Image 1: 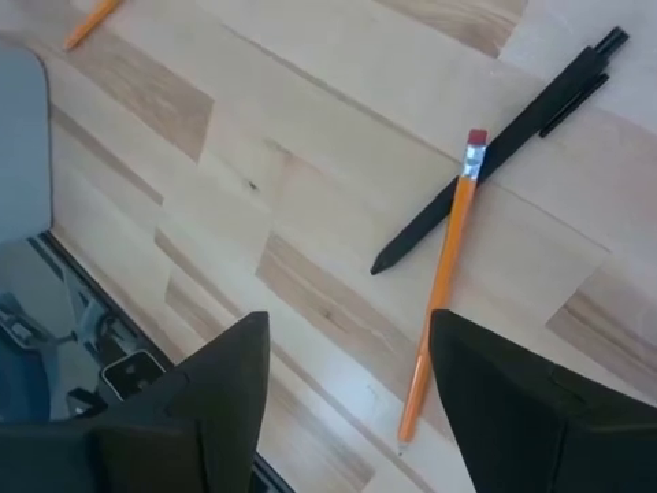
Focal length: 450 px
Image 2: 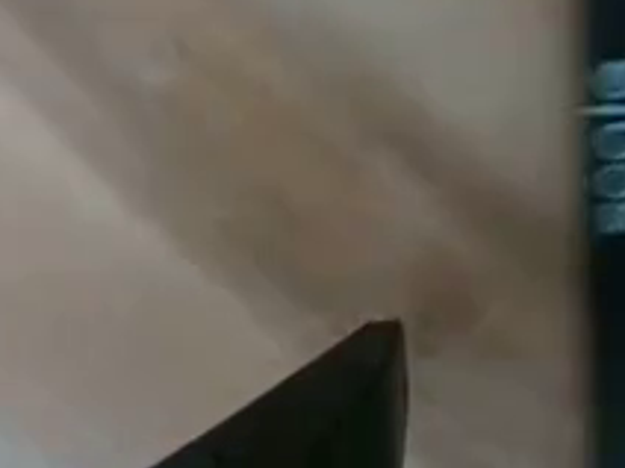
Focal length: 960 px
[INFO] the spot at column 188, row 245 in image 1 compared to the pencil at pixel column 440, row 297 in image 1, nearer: the pencil at pixel column 440, row 297 in image 1
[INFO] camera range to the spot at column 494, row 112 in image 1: 7.6 inches
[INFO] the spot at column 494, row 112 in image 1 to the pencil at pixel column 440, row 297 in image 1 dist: 3.4 inches
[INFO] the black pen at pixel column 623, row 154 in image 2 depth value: 3.9 inches
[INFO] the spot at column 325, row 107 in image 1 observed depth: 9.3 inches
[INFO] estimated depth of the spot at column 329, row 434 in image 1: 11.7 inches
